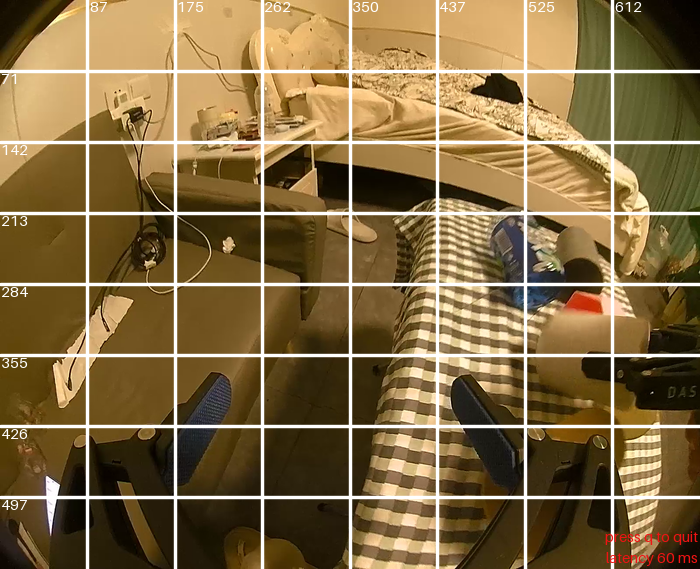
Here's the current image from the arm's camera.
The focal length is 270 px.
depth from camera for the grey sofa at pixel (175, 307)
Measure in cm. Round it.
50 cm
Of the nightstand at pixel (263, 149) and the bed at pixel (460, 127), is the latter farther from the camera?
Yep
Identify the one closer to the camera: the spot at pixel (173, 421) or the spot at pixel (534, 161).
The spot at pixel (173, 421)
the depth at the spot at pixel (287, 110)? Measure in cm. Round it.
105 cm
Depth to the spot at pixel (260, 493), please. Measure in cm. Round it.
52 cm
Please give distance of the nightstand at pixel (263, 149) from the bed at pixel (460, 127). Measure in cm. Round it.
77 cm
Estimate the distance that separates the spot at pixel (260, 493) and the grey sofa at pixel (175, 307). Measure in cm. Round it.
49 cm
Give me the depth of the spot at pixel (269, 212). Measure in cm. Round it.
52 cm
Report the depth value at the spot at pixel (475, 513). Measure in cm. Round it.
13 cm
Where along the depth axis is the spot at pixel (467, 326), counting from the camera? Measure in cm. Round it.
23 cm
